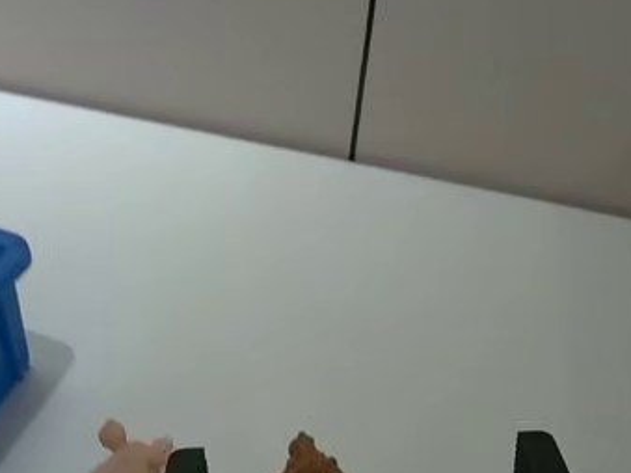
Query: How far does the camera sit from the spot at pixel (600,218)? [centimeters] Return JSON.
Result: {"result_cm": 52.3}
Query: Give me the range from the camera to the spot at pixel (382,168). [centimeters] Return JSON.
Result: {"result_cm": 56.3}
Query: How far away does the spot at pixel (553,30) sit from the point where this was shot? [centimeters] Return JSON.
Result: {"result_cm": 47.5}
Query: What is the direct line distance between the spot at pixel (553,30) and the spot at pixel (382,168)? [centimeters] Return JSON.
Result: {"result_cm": 15.8}
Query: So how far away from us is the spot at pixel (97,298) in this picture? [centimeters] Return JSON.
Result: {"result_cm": 41.4}
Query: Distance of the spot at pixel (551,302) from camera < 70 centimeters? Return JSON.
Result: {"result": true}
